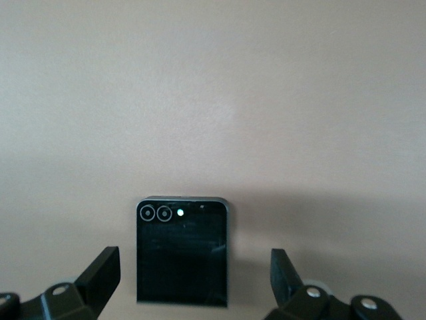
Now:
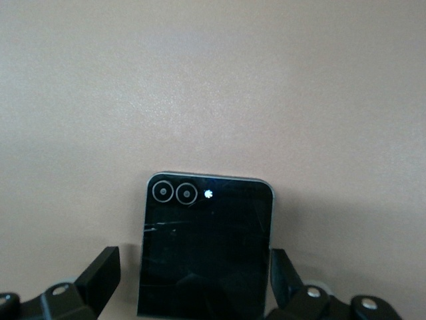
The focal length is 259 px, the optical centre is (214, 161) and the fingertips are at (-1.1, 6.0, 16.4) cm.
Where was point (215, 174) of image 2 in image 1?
[187, 196]
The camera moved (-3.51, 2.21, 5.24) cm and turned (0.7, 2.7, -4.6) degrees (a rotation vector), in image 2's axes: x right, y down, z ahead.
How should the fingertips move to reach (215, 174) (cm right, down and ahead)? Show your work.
Match in image 1: (187, 196)
Lens distortion: small
Corrected for the turn = (187, 196) rotated by (-0.7, -2.7, 4.6) degrees = (172, 197)
Disparity in x = 172 - 215 = -43 px
Pixels from centre = 172 - 214 = -42 px
Depth = (focal length * move right - pixels from centre * move ahead) / disparity = (259 * (-3.51) - (-42) * 5.24) / (-43) = (-909.09 - (-220.08)) / (-43) = -689.01 / (-43) = 16.0 cm
Right of the camera = (x - centre x) * depth / focal length = (215 - 214) * 16.0 / 259 = 0.1 cm
Down from the camera = (y - centre y) * depth / focal length = (174 - 161) * 16.0 / 259 = 0.8 cm
Offset = (right, down, depth) - fingertips = (0.1, 0.8, 16.0) - (-1.1, 6.0, 16.4) = (1.2, -5.2, -0.4) cm
Between the fingers? no
